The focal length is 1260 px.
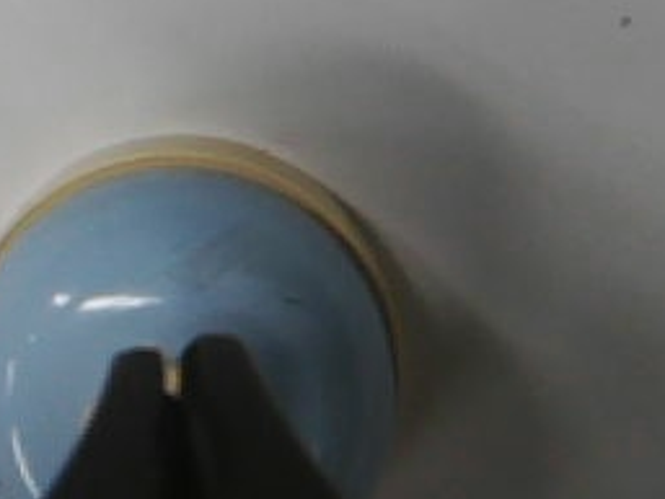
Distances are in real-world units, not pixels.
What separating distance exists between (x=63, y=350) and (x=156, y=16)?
0.159ft

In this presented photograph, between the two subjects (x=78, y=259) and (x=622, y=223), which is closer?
(x=78, y=259)

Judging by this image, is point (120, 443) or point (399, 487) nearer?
point (120, 443)

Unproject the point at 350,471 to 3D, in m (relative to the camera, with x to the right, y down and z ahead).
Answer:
(0.002, 0.025, 0.149)

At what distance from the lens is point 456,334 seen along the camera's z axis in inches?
6.83

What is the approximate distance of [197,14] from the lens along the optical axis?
16.4cm

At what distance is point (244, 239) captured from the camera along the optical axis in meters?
0.144

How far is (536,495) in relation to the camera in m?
0.178

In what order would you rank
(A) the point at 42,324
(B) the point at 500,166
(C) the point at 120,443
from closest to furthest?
(C) the point at 120,443, (A) the point at 42,324, (B) the point at 500,166

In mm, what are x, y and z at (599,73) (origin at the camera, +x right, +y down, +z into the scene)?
(35, -23, 169)

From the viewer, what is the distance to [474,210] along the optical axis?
0.171 meters

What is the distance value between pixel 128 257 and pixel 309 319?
0.021 metres

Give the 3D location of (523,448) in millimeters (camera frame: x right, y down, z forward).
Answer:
(25, 26, 177)

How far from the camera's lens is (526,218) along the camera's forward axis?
171 mm

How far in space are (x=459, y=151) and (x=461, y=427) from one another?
0.037 metres

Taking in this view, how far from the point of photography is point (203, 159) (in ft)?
0.525

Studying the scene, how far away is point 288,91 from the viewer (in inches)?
6.55

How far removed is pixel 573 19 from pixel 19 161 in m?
0.075

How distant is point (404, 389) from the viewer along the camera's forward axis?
0.572ft

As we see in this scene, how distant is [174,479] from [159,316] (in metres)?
0.046

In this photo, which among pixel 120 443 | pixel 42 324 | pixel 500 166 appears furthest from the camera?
pixel 500 166

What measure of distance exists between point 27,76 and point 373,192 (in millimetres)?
49

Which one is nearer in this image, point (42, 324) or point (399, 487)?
point (42, 324)
